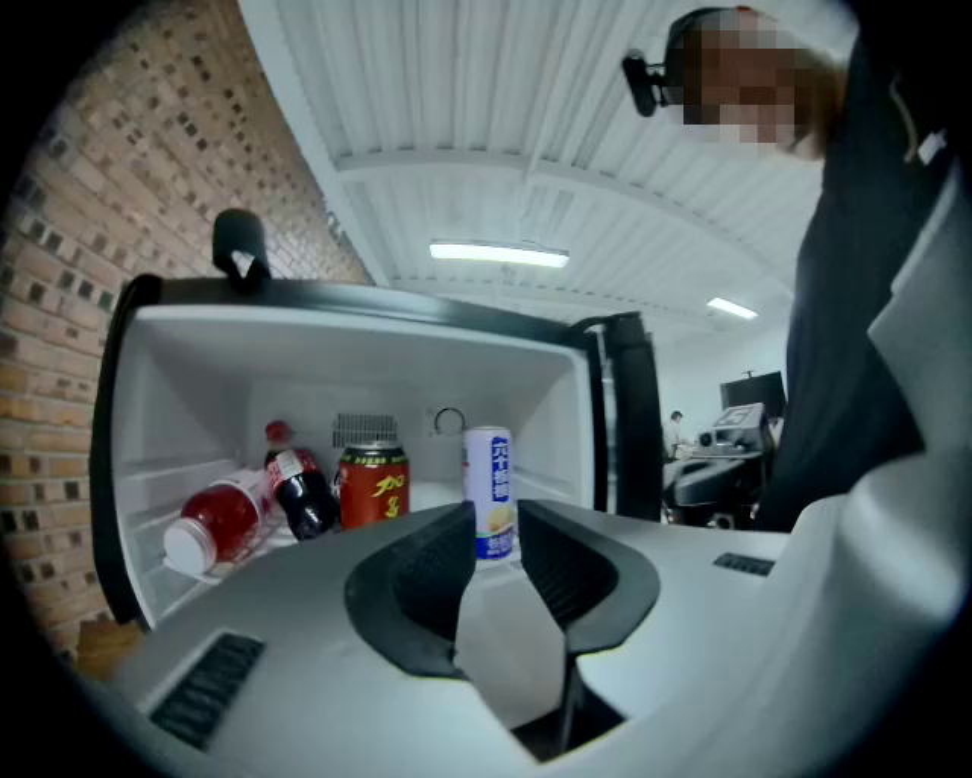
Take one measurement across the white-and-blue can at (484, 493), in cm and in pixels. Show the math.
Real size ≈ 4.8 cm
Edge pixels: (466, 494), (510, 492)
Apparent size = √((510 − 466)² + (494 − 492)²) = 44 px
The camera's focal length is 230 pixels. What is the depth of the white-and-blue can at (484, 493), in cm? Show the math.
Depth = focal length × real size ÷ apparent size = 230 × 4.8 ÷ 44 = 25.1 cm
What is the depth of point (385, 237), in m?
2.062
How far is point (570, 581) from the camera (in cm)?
6.3
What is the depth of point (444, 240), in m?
1.658
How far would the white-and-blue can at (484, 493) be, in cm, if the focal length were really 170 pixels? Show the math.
Depth = focal length × real size ÷ apparent size = 170 × 4.8 ÷ 44 = 18.5 cm
